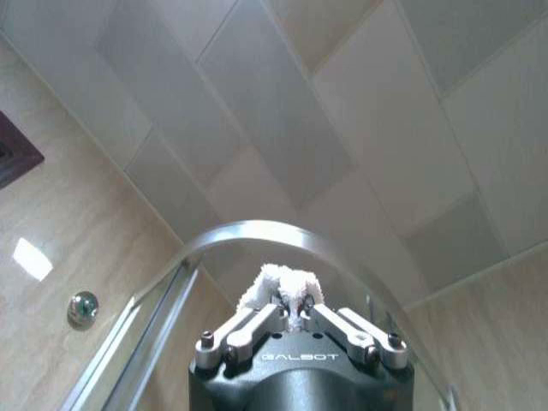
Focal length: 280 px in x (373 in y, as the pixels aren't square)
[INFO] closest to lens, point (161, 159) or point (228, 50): Point (228, 50).
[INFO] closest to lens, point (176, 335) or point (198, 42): Point (198, 42).
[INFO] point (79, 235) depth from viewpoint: 1096 mm.
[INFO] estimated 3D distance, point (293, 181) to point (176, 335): 716 mm.
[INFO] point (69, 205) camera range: 1111 mm.
